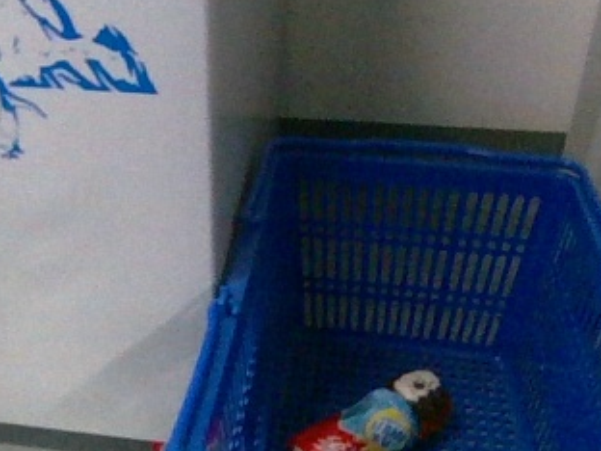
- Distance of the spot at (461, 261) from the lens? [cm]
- 86.7 centimetres
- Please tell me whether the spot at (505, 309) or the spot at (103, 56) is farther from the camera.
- The spot at (505, 309)
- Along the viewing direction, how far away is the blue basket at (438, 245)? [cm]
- 85.9 centimetres
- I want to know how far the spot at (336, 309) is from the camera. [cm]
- 90.9 centimetres
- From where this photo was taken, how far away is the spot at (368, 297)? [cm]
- 89.9 centimetres
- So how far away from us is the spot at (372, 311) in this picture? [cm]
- 90.8 centimetres
